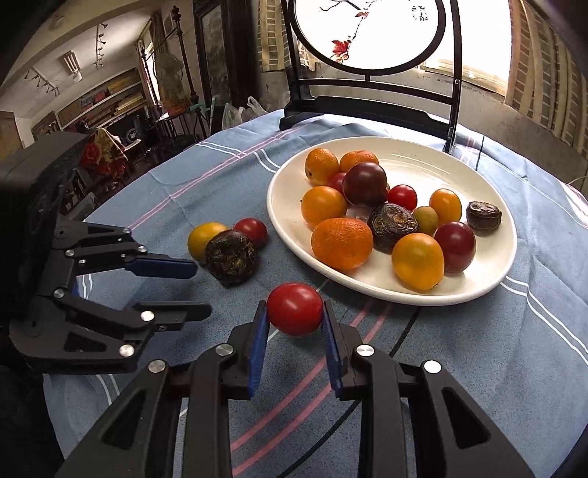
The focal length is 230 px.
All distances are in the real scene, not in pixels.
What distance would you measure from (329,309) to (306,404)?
0.065 meters

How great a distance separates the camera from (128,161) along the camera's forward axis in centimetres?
198.0

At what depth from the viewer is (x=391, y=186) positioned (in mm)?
240

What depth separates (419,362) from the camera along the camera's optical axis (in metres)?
0.117

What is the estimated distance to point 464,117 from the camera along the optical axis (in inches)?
25.74

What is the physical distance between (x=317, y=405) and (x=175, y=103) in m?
2.993

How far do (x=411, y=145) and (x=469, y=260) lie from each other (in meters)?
0.203

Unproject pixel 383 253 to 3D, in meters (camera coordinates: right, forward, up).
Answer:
(0.072, 0.177, -0.003)

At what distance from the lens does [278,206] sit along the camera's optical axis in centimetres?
20.0

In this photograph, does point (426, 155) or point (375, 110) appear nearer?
point (426, 155)

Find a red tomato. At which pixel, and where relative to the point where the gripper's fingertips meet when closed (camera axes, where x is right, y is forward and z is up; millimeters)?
(295, 307), offset (-1, -22, 9)

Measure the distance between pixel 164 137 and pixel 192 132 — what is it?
915 millimetres

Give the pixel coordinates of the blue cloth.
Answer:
(478, 360)

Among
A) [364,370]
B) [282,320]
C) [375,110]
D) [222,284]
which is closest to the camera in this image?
[364,370]

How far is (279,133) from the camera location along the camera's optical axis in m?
0.416

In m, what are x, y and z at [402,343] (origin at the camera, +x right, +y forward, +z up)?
(0.071, 0.129, -0.062)

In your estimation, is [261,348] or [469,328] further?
[469,328]

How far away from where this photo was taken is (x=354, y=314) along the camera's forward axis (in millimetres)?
152

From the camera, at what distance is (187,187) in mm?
311

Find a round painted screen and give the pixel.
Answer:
[368,37]
